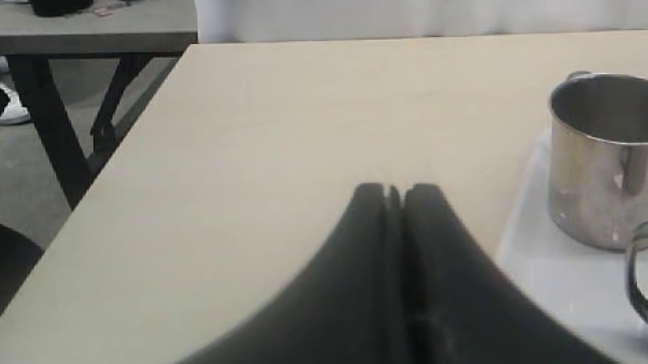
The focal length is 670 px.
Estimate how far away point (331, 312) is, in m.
0.074
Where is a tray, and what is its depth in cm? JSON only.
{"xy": [575, 272], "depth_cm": 40.7}
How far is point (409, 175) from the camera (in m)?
0.500
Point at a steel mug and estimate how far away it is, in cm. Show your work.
Location: (619, 155)
Edge pixels: (609, 249), (624, 76)
Span in the image = √((624 - 609)² + (249 - 76)²) = 174 px
Real span ≈ 11.1 cm
Depth = focal length × real span / span in the image = 670 × 11.1 / 174 = 42.7 cm
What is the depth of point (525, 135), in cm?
53.7
